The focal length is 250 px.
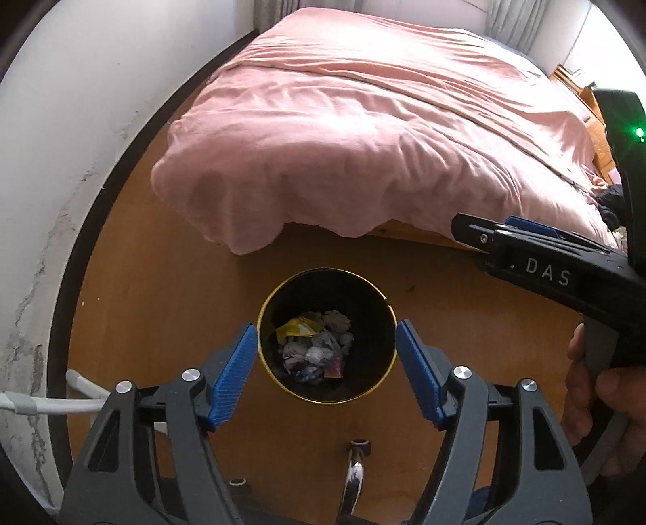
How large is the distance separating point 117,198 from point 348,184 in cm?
95.6

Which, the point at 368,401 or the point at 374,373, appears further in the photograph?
the point at 368,401

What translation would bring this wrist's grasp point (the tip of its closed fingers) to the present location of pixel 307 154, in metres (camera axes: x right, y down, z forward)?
(-0.021, -0.178, 0.178)

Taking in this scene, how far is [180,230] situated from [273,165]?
555mm

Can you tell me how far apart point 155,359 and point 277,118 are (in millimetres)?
654

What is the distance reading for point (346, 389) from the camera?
0.445m

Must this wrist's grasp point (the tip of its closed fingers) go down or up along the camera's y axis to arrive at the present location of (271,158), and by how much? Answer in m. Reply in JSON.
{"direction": "up", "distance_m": 0.173}

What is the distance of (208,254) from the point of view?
68.0 cm

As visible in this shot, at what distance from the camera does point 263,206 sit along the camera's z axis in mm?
360

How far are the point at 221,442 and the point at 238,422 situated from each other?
83mm

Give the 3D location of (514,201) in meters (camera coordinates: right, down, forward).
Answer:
(0.381, -0.121, 0.375)

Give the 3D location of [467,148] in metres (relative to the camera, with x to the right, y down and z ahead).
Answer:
(0.276, -0.219, 0.383)

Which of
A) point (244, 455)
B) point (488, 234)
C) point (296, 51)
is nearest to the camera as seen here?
point (488, 234)

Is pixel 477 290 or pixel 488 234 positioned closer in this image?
pixel 488 234

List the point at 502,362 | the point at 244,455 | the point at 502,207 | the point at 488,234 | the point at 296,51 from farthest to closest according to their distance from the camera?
the point at 502,362
the point at 296,51
the point at 244,455
the point at 502,207
the point at 488,234

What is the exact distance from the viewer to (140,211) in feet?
2.323

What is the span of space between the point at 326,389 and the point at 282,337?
0.153m

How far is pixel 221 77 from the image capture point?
1.416ft

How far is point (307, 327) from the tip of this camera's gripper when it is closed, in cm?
40.5

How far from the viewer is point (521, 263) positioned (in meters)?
0.077

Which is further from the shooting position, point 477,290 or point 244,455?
point 477,290

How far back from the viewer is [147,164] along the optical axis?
2.631 feet

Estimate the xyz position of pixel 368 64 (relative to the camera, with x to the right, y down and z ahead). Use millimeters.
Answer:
(121, -539, 510)

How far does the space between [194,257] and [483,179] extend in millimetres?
749

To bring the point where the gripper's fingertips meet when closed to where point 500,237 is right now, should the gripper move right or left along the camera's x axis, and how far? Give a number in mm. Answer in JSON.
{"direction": "right", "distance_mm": 72}

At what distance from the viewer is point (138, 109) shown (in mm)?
695

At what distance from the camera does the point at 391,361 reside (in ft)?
1.282
